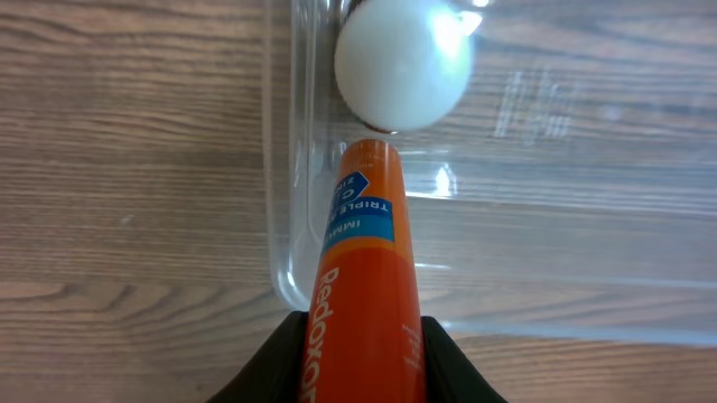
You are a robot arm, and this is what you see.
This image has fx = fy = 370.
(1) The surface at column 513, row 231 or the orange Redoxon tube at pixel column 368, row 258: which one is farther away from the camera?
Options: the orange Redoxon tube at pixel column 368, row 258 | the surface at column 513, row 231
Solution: the surface at column 513, row 231
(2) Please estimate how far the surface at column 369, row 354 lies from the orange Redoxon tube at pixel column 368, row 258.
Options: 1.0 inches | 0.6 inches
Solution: 1.0 inches
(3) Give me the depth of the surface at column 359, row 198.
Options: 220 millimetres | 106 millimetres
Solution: 106 millimetres
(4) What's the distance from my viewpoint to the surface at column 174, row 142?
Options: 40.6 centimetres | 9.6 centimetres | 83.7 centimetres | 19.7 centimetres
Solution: 19.7 centimetres
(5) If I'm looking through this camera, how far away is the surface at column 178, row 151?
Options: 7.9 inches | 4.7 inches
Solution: 7.9 inches
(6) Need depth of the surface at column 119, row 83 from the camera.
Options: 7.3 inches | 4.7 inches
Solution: 7.3 inches
